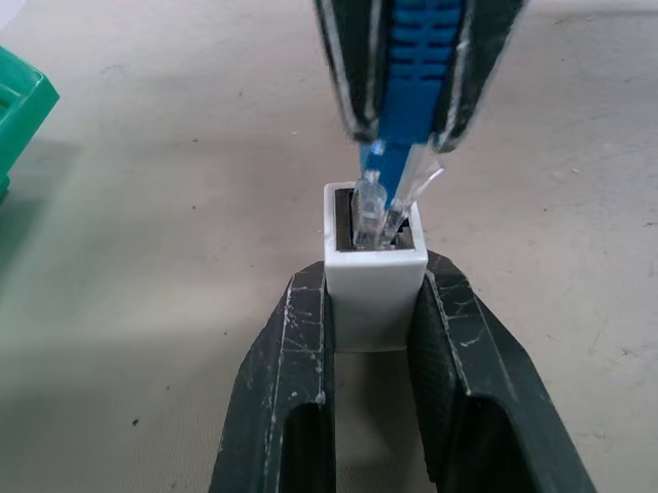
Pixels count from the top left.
(1) depth of the white coupler located at column 372, row 293
A rough figure will do. Answer in a sentence.
Solution: In camera coordinates, the white coupler located at column 372, row 293 has a depth of 8 cm.
(2) depth of the surface at column 487, row 234
A rough figure will do. Answer in a sentence.
Solution: In camera coordinates, the surface at column 487, row 234 has a depth of 11 cm.
(3) depth of the surface at column 554, row 428
A rough figure will do. Answer in a sentence.
Solution: In camera coordinates, the surface at column 554, row 428 has a depth of 5 cm.
(4) depth of the surface at column 380, row 377
A rough figure will do. Answer in a sentence.
Solution: In camera coordinates, the surface at column 380, row 377 has a depth of 9 cm.
(5) depth of the surface at column 552, row 24
A rough figure will do. Answer in a sentence.
Solution: In camera coordinates, the surface at column 552, row 24 has a depth of 17 cm.
(6) depth of the surface at column 416, row 312
A rough figure will do. Answer in a sentence.
Solution: In camera coordinates, the surface at column 416, row 312 has a depth of 8 cm.
(7) Let me know the depth of the surface at column 616, row 276. A rough figure will do. Answer in a sentence.
Solution: The z-distance from the camera to the surface at column 616, row 276 is 10 cm.
(8) Camera-to-surface at column 136, row 368 range? A rough figure will do. Answer in a sentence.
Solution: The z-distance from the camera to the surface at column 136, row 368 is 9 cm.
